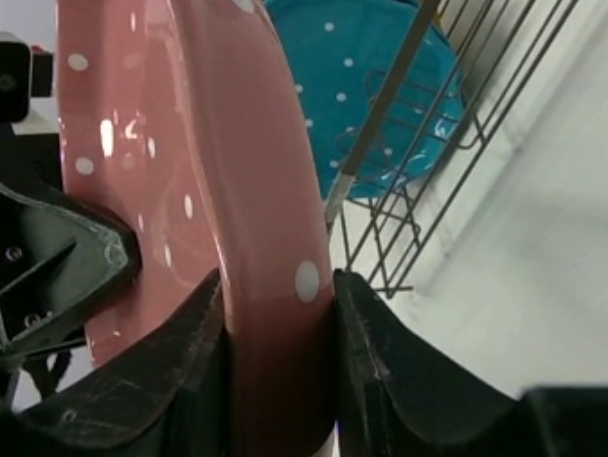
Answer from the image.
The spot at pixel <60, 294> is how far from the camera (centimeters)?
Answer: 27.0 centimeters
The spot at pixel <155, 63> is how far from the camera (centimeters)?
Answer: 20.7 centimeters
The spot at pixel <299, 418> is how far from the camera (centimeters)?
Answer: 11.8 centimeters
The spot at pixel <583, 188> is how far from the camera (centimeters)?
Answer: 40.5 centimeters
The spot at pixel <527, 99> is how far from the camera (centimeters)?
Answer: 47.4 centimeters
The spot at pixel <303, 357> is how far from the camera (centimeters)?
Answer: 11.8 centimeters
